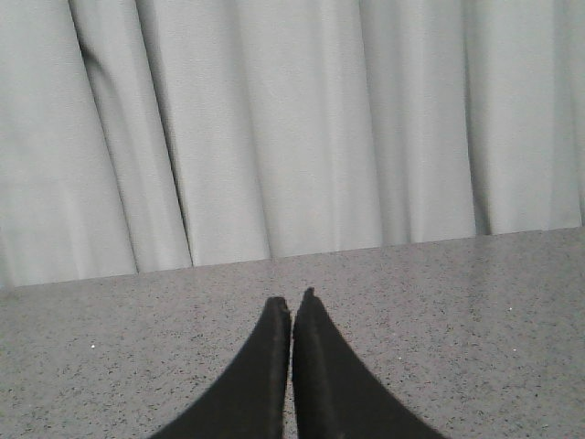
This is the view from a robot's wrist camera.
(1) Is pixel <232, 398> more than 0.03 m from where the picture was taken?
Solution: yes
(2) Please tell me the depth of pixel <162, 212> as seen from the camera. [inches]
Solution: Estimated at 22.6 in.
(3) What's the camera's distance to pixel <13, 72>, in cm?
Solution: Looks like 50.8 cm.
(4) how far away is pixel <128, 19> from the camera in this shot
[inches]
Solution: About 20.3 in from the camera.
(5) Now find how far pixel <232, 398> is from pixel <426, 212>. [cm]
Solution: 57.5 cm or so.
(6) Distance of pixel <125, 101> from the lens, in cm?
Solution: Somewhere near 53.8 cm.
